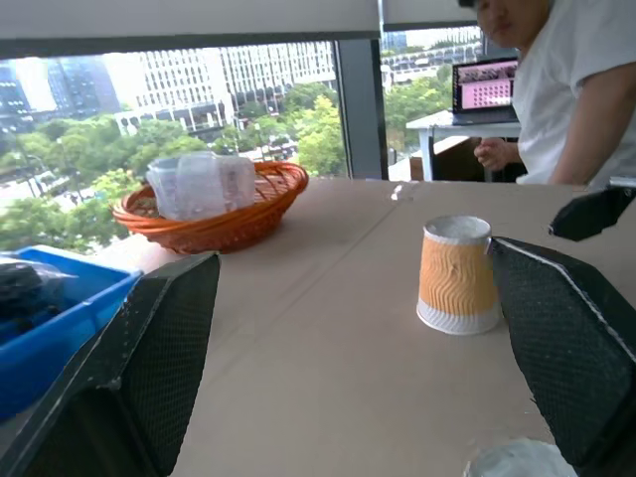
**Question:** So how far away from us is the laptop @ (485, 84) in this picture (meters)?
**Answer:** 1.492

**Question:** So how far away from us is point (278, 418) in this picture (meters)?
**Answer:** 0.269

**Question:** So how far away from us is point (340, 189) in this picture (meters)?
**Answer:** 0.715

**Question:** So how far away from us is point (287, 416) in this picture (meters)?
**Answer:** 0.269

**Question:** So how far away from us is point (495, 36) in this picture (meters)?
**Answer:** 0.873

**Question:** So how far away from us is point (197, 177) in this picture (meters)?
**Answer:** 0.531

